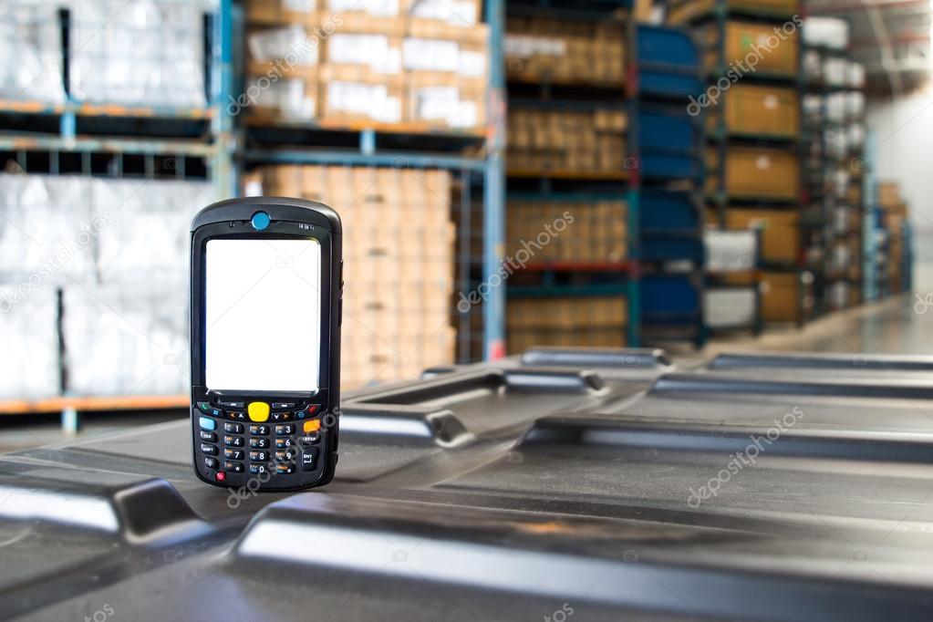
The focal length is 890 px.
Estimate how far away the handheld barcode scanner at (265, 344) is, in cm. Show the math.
Edge pixels: (265, 196), (265, 492)
True size: about 27.1 cm
Size in the image = 492 - 196 = 296 px
Distance = focal length * true size / size in the image = 890 * 27.1 / 296 = 81.5 cm
